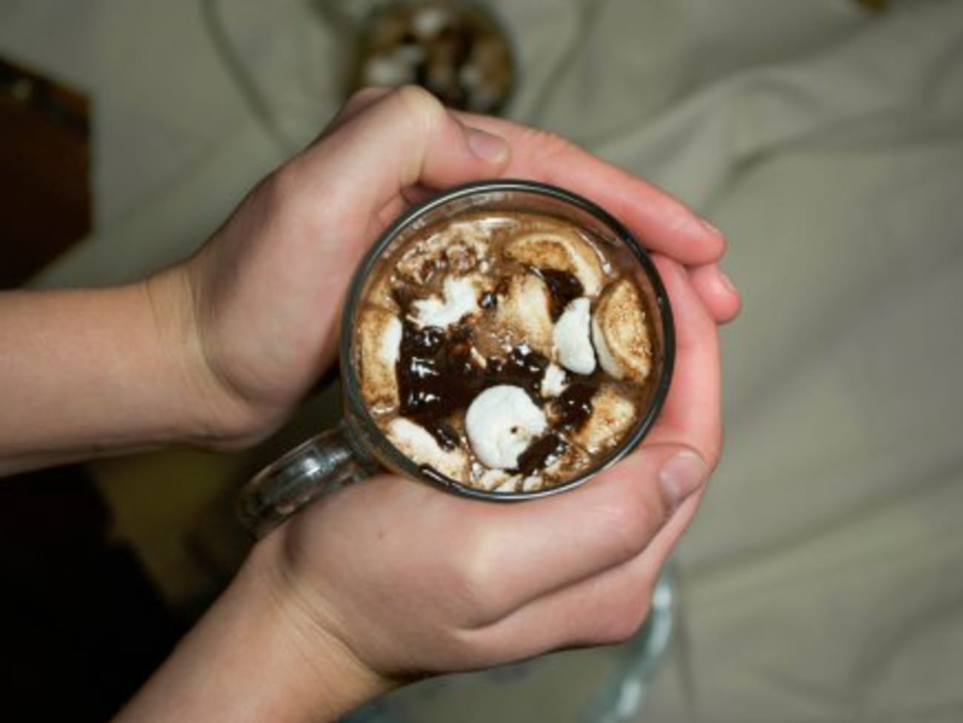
depth of the glass mug located at <360, 427> (inches): 16.7
depth at the mug rim located at <356, 298> (inches): 17.1
the marshmallow located at <379, 358> distance from viewpoint (inches): 17.1
lens-to-point at <689, 414> distance (inches): 18.1
the point at <581, 252> distance from viewpoint (inches): 17.8
the point at <896, 380> depth (inches): 24.7
